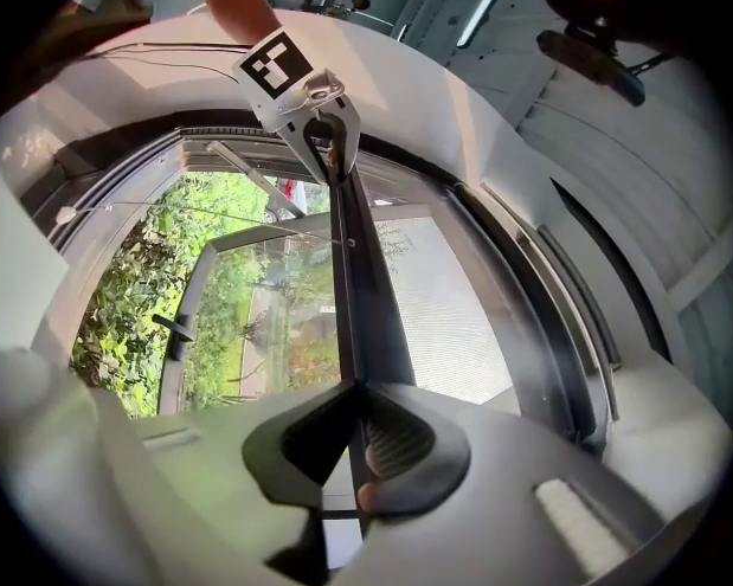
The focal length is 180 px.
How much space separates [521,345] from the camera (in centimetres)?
28.3

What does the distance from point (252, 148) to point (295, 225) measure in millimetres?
239

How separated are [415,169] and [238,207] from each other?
1.02m

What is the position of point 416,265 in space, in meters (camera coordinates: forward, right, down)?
(0.438, 0.124, -0.068)

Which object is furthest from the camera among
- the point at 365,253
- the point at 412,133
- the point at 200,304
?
the point at 200,304

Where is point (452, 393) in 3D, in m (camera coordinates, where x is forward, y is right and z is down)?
(0.290, 0.160, 0.185)

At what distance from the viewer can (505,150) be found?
0.39 metres

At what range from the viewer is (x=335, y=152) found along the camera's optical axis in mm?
210

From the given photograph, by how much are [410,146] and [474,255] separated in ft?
1.06

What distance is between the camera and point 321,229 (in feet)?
1.65

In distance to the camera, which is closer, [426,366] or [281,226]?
[426,366]

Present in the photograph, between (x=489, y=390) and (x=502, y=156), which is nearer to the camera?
(x=489, y=390)

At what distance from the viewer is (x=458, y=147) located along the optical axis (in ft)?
1.27

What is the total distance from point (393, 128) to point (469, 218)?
297mm

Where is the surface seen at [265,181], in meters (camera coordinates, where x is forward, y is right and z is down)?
(0.384, -0.258, -0.289)

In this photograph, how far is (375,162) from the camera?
0.39 meters

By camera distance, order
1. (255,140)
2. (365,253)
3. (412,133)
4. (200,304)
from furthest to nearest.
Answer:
(200,304) → (412,133) → (255,140) → (365,253)

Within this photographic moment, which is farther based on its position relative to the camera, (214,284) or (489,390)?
(214,284)

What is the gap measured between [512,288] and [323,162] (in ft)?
1.34

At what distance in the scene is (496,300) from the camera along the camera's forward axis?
0.34 metres

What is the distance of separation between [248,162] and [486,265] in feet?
2.04

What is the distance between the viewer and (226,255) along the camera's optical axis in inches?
19.66

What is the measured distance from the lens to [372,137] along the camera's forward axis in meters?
0.36
